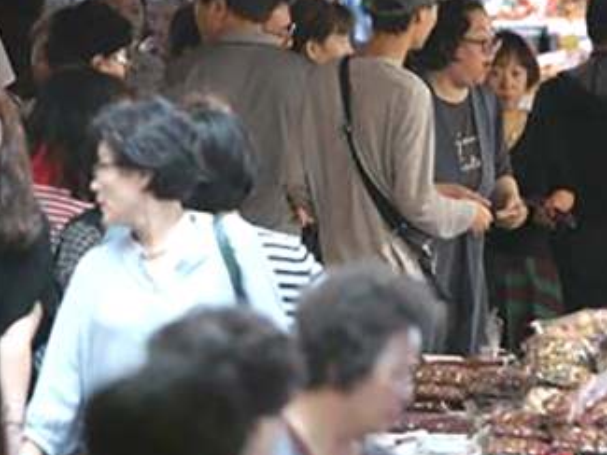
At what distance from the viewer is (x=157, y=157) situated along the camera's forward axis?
14.3 m

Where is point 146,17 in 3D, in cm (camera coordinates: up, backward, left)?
(84, -2646, 63)

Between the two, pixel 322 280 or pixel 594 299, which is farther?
pixel 594 299

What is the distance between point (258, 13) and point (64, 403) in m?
6.95

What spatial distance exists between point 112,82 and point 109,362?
3862mm

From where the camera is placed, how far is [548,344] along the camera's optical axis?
19404mm

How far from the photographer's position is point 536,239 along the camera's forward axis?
77.9 feet

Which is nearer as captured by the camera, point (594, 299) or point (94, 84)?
point (94, 84)

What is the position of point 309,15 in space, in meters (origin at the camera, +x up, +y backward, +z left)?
(0.76, -23.84, -0.02)

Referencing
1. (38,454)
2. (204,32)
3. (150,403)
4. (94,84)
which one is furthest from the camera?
(204,32)

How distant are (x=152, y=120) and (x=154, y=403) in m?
5.85

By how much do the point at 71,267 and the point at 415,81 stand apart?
4.51 m

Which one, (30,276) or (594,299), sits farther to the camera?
(594,299)

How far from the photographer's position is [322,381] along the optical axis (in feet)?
36.0

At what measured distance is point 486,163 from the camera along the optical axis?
22.7m

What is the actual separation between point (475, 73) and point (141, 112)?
26.1 feet

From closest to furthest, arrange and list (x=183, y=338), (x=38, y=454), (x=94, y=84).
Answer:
(x=183, y=338) → (x=38, y=454) → (x=94, y=84)

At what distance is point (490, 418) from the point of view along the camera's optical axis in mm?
18199

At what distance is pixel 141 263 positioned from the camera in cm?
1435

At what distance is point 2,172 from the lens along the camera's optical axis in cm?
1530

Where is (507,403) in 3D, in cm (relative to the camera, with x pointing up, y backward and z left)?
(-51, -1928, -59)

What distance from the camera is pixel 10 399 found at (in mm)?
15176

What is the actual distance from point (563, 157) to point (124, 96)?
207 inches
